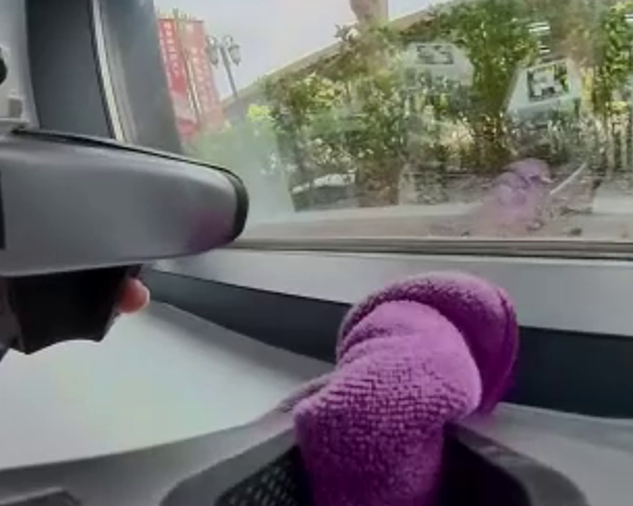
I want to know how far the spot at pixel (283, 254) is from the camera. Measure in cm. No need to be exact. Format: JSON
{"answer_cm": 28}

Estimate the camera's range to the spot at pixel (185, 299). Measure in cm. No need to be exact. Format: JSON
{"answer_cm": 34}

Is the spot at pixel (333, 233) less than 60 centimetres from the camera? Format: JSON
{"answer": true}

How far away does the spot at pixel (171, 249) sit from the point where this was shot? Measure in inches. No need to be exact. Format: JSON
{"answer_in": 3}

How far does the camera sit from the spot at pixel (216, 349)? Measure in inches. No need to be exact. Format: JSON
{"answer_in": 10}

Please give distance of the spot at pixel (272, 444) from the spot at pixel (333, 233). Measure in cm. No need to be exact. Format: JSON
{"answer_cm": 21}

